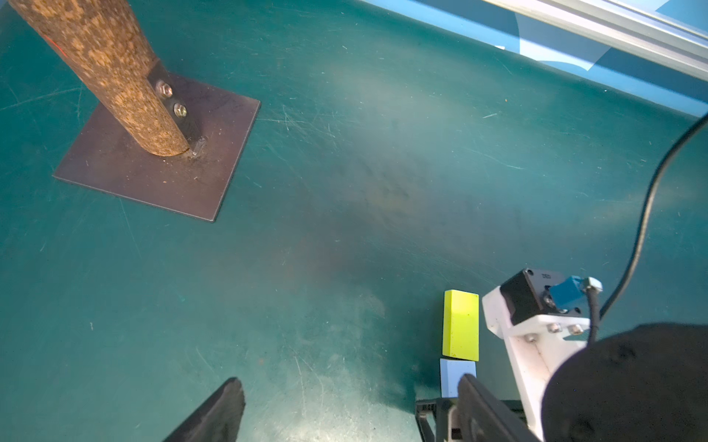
* **in-plane offset from the tool axis to the dark metal plate at column 153, row 161:** left: 19.0 centimetres / up: 4.0 centimetres
* **the dark metal plate at column 153, row 161 along-axis offset from the jaw tips:** 18.3 centimetres
